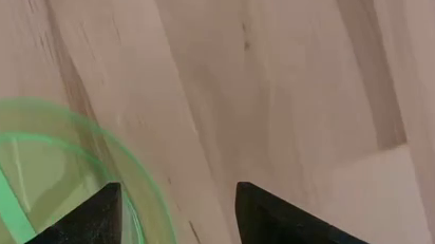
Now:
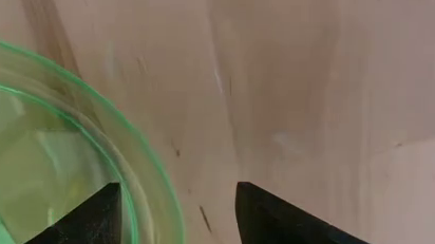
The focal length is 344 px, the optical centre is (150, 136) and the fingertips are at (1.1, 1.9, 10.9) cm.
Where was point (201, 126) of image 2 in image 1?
[185, 159]
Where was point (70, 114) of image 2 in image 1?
[97, 158]
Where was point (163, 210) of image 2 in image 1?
[162, 228]
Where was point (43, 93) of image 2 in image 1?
[78, 142]
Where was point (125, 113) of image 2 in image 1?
[133, 154]
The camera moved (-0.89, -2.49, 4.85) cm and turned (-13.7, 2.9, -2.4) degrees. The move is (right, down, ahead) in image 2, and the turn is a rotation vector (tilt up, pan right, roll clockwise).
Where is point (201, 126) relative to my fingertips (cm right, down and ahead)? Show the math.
In image 1: (185, 159)
Lens distortion: small
With the camera's turn undone = (185, 159) rotated by (13.7, -2.9, 2.4) degrees = (168, 77)
Parallax in y = 77 - 126 = -49 px
Pixels from centre = 77 - 136 = -59 px
Depth = (focal length · move down - pixels from centre · move ahead) / parallax = (344 · (-2.49) - (-59) · 4.85) / (-49) = (-856.56 - (-286.15)) / (-49) = -570.41 / (-49) = 11.6 cm
Right of the camera = (x - centre x) · depth / focal length = (201 - 150) · 11.6 / 344 = 1.7 cm
Down from the camera = (y - centre y) · depth / focal length = (126 - 136) · 11.6 / 344 = -0.3 cm
From the fingertips = (right, down, depth) - fingertips = (1.7, -0.3, 11.6) - (1.1, 1.9, 10.9) = (0.6, -2.2, 0.7) cm
Would closing now pinch that exact spot? no
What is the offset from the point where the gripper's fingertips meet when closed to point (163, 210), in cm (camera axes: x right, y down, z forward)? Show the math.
In image 1: (162, 228)
Lens distortion: small
With the camera's turn undone = (162, 228) rotated by (13.7, -2.9, 2.4) degrees = (142, 144)
Parallax in y = 144 - 210 = -66 px
Pixels from centre = 144 - 136 = 8 px
Depth = (focal length · move down - pixels from centre · move ahead) / parallax = (344 · (-2.49) - 8 · 4.85) / (-66) = (-856.56 - 38.8) / (-66) = -895.36 / (-66) = 13.6 cm
Right of the camera = (x - centre x) · depth / focal length = (163 - 150) · 13.6 / 344 = 0.5 cm
Down from the camera = (y - centre y) · depth / focal length = (210 - 136) · 13.6 / 344 = 2.9 cm
From the fingertips = (right, down, depth) - fingertips = (0.5, 2.9, 13.6) - (1.1, 1.9, 10.9) = (-0.6, 1.0, 2.7) cm
Would closing now pinch that exact spot? no
